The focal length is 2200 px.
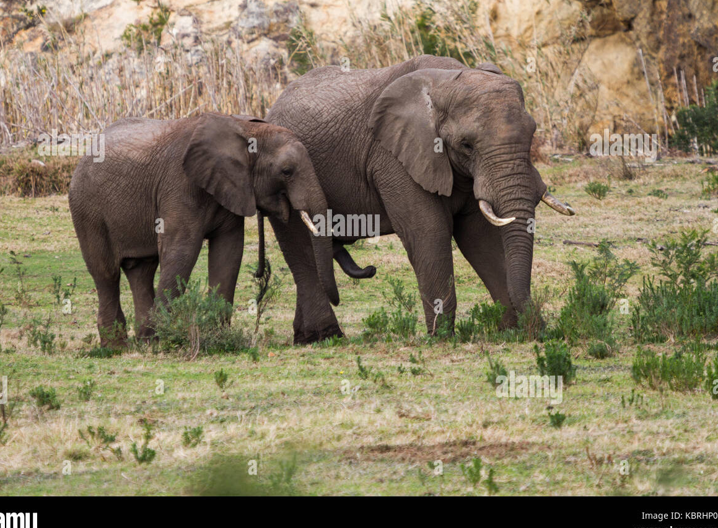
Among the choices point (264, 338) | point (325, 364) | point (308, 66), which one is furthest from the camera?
point (308, 66)

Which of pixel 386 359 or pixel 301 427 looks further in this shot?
pixel 386 359

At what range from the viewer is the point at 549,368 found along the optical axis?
15378 millimetres

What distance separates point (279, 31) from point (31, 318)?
46.5 meters

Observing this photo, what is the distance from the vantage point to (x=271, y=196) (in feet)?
68.8

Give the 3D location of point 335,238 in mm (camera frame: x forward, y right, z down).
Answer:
(21811, -234, -255)

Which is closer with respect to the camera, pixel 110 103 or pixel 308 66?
pixel 110 103

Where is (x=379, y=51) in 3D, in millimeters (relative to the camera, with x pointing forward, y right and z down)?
(48391, 451, -4693)

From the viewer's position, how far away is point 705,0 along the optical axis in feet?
161

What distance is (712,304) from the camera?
18.9 metres

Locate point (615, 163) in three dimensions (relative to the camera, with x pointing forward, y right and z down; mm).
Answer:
(41303, 4823, -1882)

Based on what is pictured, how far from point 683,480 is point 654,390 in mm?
3870

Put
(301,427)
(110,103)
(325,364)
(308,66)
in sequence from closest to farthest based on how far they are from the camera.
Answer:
(301,427) < (325,364) < (110,103) < (308,66)

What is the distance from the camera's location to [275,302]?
25.1m

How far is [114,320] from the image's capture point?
22801 mm

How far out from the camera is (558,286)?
89.3 feet

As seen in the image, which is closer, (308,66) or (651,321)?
(651,321)

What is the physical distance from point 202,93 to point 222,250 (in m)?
28.1

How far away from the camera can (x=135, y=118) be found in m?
23.4

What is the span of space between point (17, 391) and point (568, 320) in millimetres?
5137

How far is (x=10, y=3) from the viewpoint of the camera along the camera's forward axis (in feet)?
250

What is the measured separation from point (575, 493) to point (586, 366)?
20.0 feet

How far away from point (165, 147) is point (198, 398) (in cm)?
650
